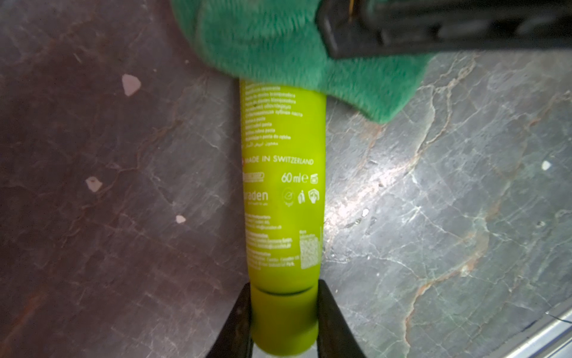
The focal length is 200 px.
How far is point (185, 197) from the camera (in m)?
0.101
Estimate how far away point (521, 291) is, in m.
0.118
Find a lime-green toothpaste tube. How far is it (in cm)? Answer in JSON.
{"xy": [283, 113], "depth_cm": 7.3}
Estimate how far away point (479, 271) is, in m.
0.115
